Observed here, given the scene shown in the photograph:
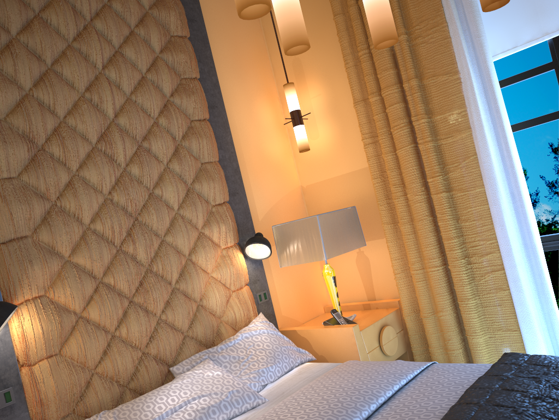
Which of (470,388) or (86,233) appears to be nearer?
(470,388)

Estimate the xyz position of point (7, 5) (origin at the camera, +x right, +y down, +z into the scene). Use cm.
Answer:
(-138, -109, 245)

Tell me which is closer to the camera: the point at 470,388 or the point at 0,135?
the point at 470,388

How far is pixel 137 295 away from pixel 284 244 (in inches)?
42.2

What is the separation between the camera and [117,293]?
2613 millimetres

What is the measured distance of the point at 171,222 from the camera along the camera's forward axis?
2973 millimetres

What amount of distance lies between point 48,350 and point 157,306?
2.06 feet

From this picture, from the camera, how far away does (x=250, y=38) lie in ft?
12.9

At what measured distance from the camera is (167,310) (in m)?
2.82

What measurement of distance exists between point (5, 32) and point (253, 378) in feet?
7.29

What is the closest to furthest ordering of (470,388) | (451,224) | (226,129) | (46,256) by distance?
1. (470,388)
2. (46,256)
3. (451,224)
4. (226,129)

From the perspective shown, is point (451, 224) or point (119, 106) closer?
point (119, 106)

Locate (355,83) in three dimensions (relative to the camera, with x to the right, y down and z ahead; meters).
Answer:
(0.53, -0.94, 3.36)

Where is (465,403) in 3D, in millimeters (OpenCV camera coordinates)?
(693, 679, 1798)

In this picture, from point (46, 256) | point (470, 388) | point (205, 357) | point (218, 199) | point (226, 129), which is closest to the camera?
point (470, 388)

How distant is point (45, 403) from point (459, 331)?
95.9 inches

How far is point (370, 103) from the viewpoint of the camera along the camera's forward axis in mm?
3361

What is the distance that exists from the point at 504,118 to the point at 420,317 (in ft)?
4.62

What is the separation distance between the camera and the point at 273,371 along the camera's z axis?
111 inches

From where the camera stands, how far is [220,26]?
3.71 meters

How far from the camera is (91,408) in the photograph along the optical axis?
7.85 feet

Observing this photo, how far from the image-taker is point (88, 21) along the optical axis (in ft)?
9.23

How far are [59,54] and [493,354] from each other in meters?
3.12
